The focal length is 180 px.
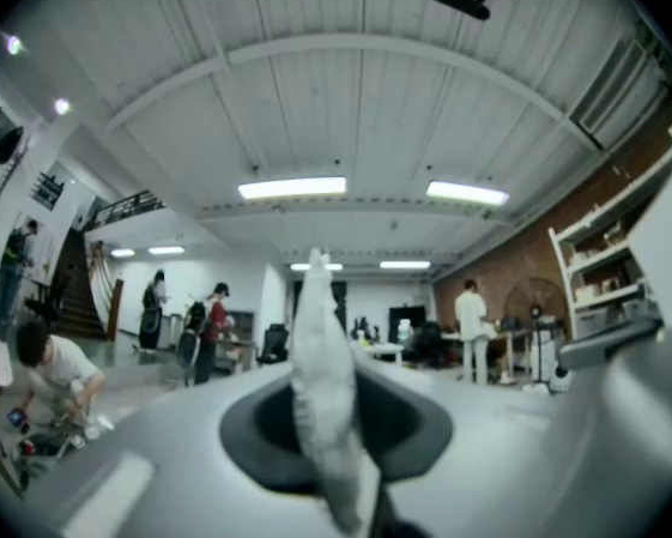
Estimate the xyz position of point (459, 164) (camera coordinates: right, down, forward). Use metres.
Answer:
(1.659, -1.398, 1.960)

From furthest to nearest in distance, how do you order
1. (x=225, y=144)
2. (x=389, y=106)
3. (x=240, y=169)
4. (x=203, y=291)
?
(x=203, y=291)
(x=240, y=169)
(x=225, y=144)
(x=389, y=106)

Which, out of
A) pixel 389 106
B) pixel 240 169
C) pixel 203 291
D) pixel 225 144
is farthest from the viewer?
pixel 203 291

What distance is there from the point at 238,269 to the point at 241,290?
0.397 metres

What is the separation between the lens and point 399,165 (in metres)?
2.129

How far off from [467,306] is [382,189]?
2047mm

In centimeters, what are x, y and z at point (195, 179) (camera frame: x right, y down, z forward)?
(-215.4, -139.9, 218.4)

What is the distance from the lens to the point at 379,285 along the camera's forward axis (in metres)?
4.443

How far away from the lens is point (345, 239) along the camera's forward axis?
3772 millimetres

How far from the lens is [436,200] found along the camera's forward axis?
2675 millimetres

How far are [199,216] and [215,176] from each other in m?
0.977

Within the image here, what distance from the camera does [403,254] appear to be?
4.403 meters

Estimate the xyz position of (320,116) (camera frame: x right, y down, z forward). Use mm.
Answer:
(-152, -1576, 1535)

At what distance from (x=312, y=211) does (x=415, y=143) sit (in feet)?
5.724

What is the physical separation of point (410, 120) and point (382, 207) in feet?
4.567

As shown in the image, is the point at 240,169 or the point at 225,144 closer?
the point at 225,144

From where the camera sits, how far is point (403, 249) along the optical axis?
13.788 ft

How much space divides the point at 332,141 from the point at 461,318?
278.6 cm

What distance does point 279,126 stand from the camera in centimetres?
161.3

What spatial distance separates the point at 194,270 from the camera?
110.91 inches

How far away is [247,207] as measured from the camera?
2.809m

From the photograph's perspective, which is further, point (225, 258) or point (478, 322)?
point (225, 258)

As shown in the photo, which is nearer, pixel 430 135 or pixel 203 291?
pixel 430 135
